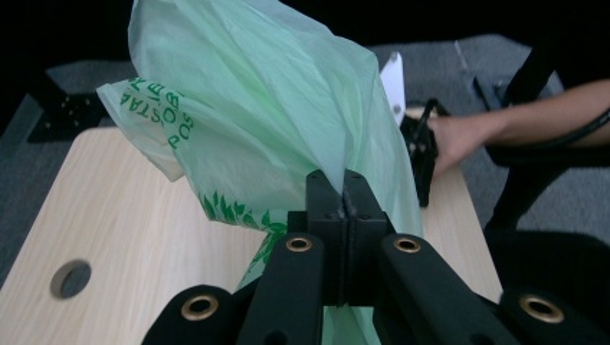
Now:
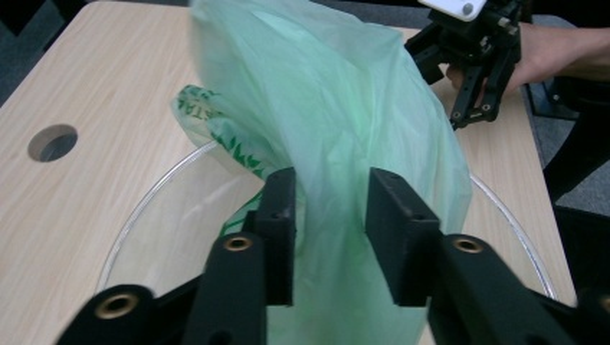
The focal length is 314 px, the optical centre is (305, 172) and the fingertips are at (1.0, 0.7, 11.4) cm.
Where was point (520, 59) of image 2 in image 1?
[438, 154]
